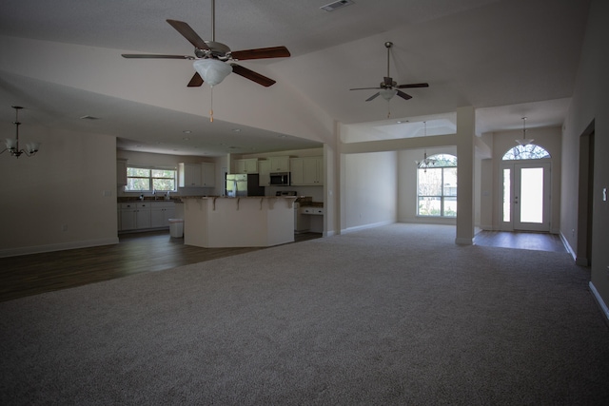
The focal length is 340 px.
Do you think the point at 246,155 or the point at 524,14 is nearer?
the point at 524,14

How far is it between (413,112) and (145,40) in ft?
18.2

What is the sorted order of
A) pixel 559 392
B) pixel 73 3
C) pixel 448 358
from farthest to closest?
pixel 73 3
pixel 448 358
pixel 559 392

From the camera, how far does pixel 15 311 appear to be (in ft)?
10.6

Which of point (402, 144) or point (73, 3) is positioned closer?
point (73, 3)

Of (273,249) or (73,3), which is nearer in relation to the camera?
(73,3)

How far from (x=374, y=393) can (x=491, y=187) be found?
396 inches

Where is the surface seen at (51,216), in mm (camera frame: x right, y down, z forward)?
(-5000, 264, 6641)

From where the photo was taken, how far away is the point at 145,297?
12.0ft

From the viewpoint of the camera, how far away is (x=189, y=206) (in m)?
7.36

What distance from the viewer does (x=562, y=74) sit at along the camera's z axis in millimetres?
5492

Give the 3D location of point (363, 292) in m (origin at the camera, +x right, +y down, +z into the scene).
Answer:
(0.67, 1.02, 3.81)

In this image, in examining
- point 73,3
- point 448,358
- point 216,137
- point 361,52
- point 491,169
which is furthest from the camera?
point 491,169

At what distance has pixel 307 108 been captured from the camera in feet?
25.9

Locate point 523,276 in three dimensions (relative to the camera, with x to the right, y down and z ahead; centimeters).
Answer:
(298, 99, 455)

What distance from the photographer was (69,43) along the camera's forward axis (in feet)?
13.3

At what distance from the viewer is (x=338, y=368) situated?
2.17 meters

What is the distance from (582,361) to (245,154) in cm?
985

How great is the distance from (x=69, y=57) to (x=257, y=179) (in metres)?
6.53

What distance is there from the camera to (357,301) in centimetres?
349

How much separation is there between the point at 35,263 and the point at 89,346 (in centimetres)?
401

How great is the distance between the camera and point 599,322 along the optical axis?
293 centimetres

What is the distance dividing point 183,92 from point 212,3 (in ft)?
6.96
